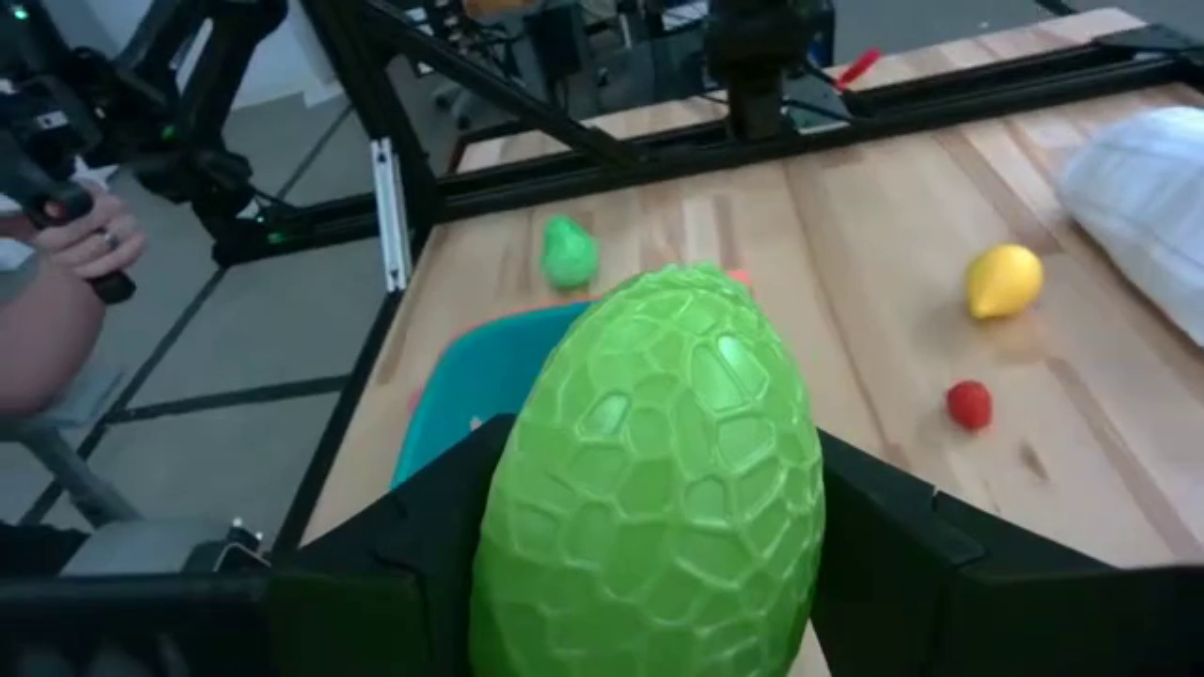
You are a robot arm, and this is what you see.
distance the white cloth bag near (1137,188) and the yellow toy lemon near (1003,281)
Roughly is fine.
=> The distance is about 10 centimeters.
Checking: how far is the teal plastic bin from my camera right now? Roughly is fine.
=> The camera is 38 centimeters from the teal plastic bin.
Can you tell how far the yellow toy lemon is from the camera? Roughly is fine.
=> About 38 centimeters from the camera.
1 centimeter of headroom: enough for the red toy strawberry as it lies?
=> No.
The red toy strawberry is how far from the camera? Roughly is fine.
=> Depth: 34 centimeters.
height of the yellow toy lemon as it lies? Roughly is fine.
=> It stands 4 centimeters high.
